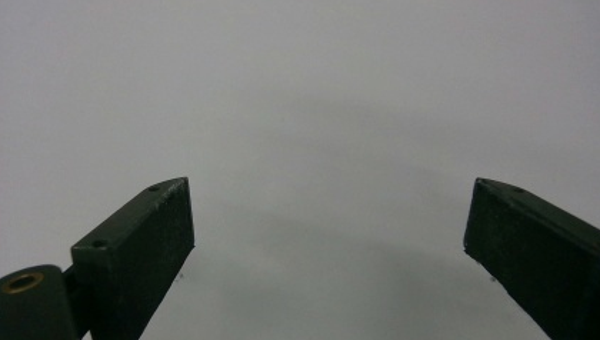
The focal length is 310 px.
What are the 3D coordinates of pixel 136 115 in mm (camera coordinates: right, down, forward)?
(-83, -28, 158)

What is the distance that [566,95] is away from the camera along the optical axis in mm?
167

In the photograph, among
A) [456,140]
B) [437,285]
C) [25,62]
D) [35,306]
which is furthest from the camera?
[25,62]

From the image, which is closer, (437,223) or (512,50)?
(437,223)

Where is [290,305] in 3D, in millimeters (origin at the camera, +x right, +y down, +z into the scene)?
(-3, 49, 112)

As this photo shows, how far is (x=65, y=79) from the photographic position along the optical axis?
171 mm

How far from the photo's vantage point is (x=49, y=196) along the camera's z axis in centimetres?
13.4

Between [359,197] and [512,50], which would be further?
[512,50]

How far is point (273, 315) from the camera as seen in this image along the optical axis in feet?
0.361

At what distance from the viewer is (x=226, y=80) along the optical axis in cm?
17.1

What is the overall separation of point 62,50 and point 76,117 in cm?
5.9

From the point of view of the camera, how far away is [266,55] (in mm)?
183

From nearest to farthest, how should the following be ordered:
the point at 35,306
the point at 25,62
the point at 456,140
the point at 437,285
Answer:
the point at 35,306 → the point at 437,285 → the point at 456,140 → the point at 25,62

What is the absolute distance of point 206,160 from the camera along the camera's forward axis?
144mm

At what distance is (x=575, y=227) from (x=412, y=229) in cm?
6.5

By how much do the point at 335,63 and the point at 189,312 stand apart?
14.4 cm

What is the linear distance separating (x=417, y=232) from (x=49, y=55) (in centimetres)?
22.4

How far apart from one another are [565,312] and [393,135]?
0.100 m

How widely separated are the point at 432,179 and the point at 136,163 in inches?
5.32

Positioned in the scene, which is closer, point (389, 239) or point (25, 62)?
point (389, 239)

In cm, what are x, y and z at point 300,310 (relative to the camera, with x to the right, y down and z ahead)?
(0.0, 5.0, 11.1)

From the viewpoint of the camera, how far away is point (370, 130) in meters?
0.153

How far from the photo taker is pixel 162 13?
0.669ft
